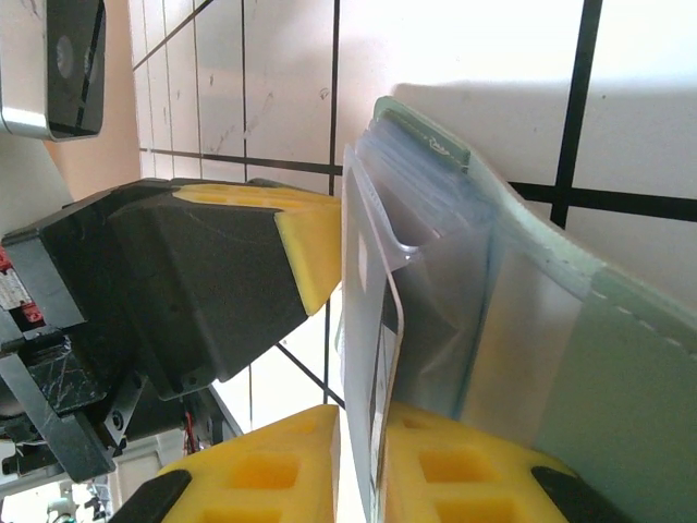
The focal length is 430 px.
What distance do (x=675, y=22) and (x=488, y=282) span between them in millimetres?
57

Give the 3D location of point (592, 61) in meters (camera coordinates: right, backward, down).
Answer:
(0.050, -0.087, -0.042)

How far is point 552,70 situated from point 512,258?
0.043 metres

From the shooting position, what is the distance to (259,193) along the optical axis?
148 mm

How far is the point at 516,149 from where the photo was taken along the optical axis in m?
0.104

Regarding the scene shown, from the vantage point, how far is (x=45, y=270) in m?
0.098

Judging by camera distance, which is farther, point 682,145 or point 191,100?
point 191,100

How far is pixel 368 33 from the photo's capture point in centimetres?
14.6

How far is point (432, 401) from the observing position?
10.0 centimetres

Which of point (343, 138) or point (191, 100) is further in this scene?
point (191, 100)

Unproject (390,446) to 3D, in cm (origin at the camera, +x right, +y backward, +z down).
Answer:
(0.7, -7.0, 2.9)

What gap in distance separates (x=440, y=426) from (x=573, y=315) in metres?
0.031

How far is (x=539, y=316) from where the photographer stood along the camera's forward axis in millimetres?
83

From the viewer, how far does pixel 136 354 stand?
0.423 ft

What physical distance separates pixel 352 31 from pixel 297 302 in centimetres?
9.9

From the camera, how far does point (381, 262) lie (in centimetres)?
8.5

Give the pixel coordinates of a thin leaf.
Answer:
[379, 369]

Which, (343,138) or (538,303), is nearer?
(538,303)
